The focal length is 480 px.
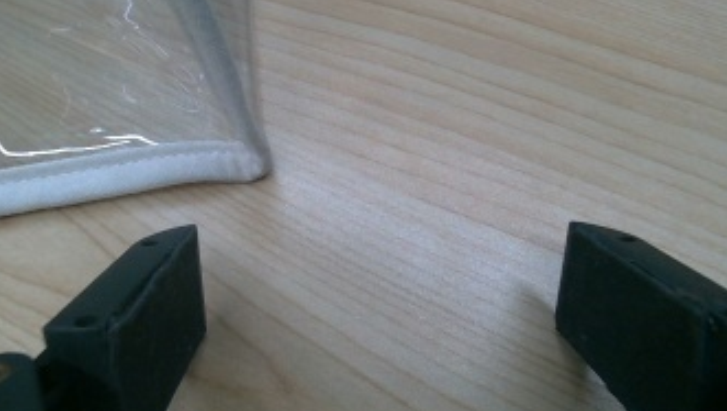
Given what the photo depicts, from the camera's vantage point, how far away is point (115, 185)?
0.366 feet

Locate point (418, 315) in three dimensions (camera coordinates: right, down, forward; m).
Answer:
(0.012, 0.024, 0.105)

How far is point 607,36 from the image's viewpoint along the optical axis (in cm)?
15.3

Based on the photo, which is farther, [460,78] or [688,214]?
[460,78]

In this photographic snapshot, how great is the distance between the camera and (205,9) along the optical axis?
0.496ft

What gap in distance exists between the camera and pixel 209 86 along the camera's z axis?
136mm

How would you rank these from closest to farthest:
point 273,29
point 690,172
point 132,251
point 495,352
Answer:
point 132,251
point 495,352
point 690,172
point 273,29

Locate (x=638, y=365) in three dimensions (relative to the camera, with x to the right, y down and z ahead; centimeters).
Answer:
(4.2, 2.5, 7.4)

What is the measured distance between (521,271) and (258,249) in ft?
0.202

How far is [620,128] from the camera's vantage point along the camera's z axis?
0.441 ft

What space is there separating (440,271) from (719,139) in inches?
3.47

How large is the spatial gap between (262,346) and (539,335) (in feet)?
0.195

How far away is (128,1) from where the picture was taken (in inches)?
6.03

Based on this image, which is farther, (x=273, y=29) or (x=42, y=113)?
(x=273, y=29)

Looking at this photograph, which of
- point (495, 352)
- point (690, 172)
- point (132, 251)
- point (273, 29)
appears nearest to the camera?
point (132, 251)

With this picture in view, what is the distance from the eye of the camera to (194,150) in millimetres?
116

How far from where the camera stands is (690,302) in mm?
66

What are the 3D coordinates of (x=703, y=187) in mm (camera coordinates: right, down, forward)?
(87, -4, 125)

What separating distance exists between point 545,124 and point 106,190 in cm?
11.6

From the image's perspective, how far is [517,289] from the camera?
0.109 meters

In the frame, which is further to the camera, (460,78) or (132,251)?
(460,78)

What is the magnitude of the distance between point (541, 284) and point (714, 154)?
0.213ft

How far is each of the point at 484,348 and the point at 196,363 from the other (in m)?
0.061
